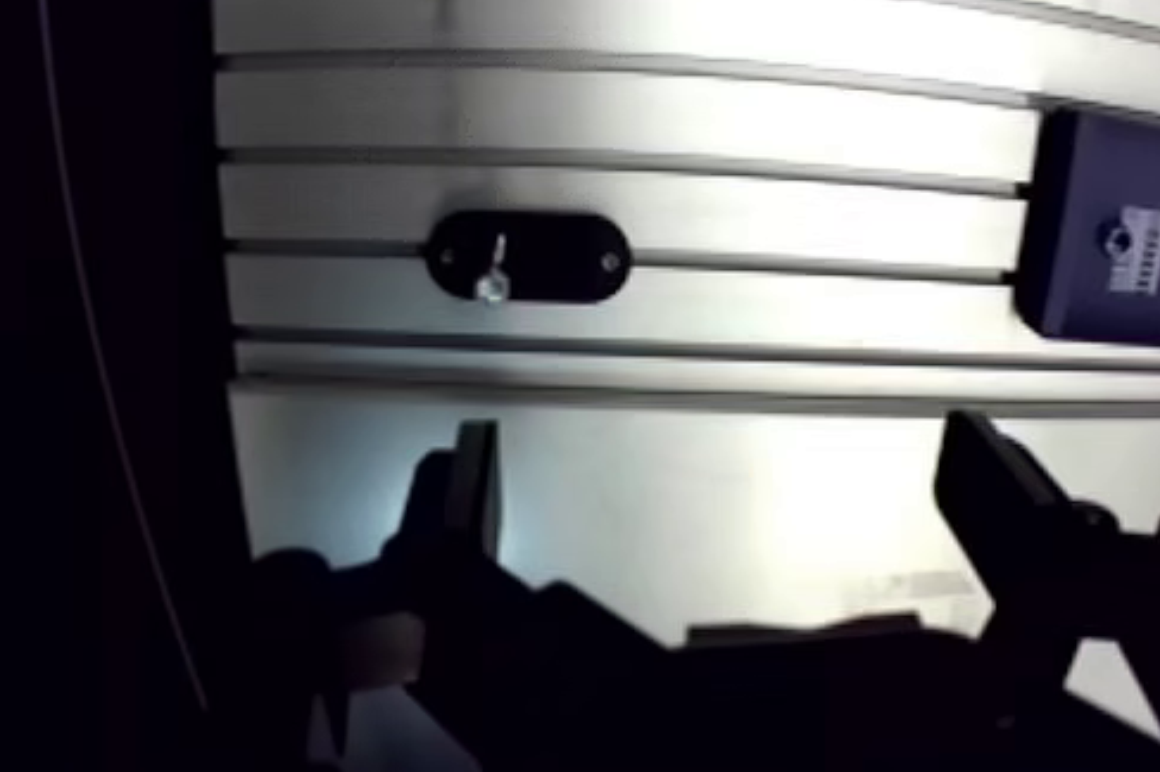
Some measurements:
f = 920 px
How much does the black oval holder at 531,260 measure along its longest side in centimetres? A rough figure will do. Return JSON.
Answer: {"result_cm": 11}
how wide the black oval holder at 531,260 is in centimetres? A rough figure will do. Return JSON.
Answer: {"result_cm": 4}
